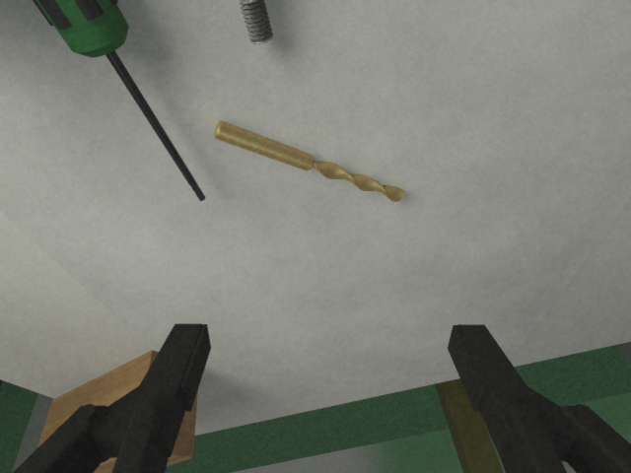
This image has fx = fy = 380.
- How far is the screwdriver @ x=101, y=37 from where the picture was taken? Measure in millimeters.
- About 107 millimeters.
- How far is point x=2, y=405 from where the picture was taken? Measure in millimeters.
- About 2096 millimeters.
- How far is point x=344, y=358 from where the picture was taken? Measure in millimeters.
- About 352 millimeters.
